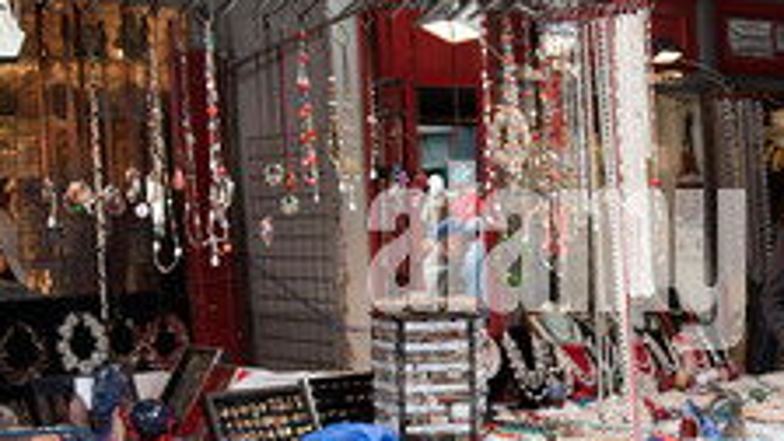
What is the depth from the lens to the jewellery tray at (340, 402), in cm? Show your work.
Edge pixels: (308, 396), (373, 396)
Physical span across the line of sight: about 22.9 cm
Apparent span = 373 - 308 = 65 px
Focal length: about 1410 px
Depth = focal length * physical span / apparent span = 1410 * 22.9 / 65 = 496.8 cm
